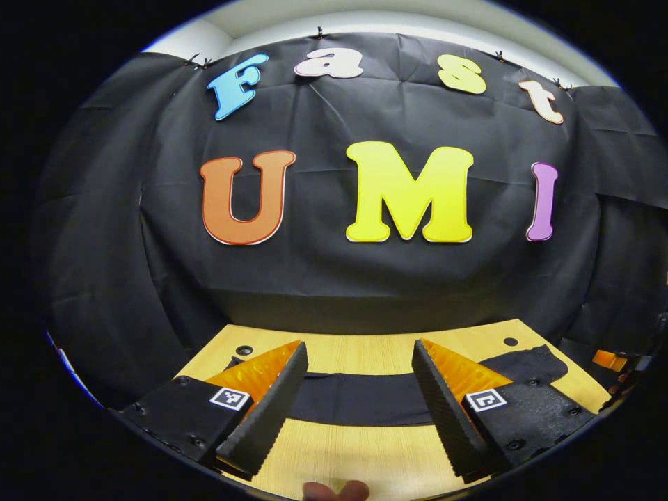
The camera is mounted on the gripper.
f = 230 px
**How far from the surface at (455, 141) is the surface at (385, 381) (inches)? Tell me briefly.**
About 29.1 inches apart.

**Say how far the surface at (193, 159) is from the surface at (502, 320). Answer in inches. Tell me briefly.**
I'd say 49.9 inches.

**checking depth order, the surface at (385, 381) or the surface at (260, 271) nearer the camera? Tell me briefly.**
It looks like the surface at (385, 381) is nearer.

